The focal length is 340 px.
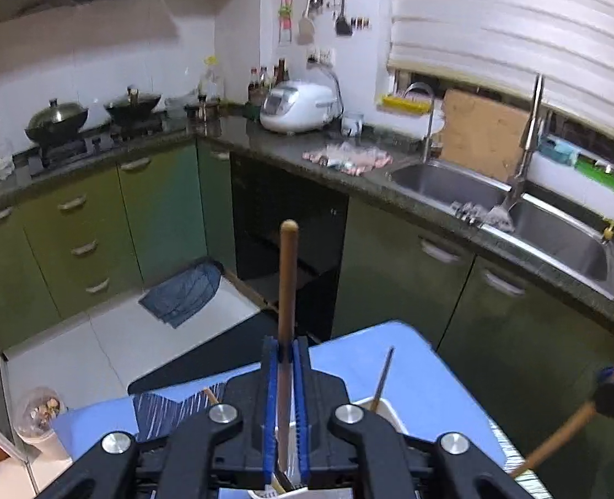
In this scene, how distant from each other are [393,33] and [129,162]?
1289 millimetres

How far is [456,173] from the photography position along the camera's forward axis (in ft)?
3.648

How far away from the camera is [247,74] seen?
5.696 ft

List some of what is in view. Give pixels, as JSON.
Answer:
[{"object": "wooden chopstick", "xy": [287, 290]}]

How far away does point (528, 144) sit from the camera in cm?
71.7

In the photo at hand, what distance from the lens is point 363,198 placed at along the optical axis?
3.062 ft

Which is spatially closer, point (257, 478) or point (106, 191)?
point (257, 478)

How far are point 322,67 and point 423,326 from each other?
1272 mm

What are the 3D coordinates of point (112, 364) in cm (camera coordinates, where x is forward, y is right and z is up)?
(126.0, -85.5, -50.6)

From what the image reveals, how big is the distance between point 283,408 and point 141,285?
1.721 meters

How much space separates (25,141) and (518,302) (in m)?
2.143

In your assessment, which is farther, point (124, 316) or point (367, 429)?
point (124, 316)

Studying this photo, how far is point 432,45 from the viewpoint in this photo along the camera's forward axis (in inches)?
45.93

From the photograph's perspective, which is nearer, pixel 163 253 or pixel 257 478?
pixel 257 478

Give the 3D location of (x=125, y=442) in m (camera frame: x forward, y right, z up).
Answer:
(0.060, -0.040, -0.044)

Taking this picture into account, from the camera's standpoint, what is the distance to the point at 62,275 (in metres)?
1.237

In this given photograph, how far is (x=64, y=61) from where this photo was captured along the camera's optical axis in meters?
1.223

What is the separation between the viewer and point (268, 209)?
4.228ft
